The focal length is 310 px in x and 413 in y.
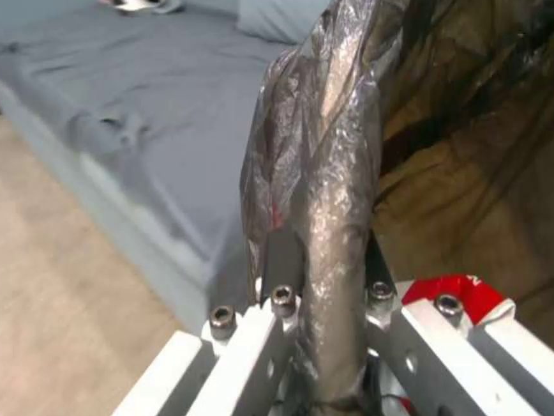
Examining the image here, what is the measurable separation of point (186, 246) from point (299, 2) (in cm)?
61.2

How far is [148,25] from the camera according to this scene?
1019 mm

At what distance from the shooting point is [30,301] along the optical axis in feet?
2.16

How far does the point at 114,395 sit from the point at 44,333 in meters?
0.20

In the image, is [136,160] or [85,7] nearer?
[136,160]

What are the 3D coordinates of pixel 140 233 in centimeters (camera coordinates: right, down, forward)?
(-25.1, 3.6, 58.0)

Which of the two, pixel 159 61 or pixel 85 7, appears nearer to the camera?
pixel 159 61

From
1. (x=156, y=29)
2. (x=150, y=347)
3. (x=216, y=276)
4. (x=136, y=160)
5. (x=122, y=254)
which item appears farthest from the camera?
(x=156, y=29)

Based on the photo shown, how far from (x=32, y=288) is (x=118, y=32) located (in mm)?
594

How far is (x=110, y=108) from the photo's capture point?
586 mm

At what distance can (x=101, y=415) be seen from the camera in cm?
50.8

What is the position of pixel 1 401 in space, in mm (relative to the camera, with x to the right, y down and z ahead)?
(-456, 241, 526)

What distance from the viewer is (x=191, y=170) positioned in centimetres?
44.8

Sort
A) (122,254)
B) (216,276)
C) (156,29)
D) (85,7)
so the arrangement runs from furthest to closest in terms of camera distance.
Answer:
1. (85,7)
2. (156,29)
3. (122,254)
4. (216,276)

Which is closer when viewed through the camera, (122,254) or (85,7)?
(122,254)

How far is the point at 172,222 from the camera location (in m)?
0.46

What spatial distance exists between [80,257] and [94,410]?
336mm

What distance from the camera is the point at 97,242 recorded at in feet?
2.62

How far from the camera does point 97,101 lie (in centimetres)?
60.4

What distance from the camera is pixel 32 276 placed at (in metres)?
0.71

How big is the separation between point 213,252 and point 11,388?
0.44 metres

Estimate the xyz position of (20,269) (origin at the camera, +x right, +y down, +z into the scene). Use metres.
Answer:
(-0.584, 0.106, 0.720)

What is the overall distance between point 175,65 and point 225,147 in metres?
0.36
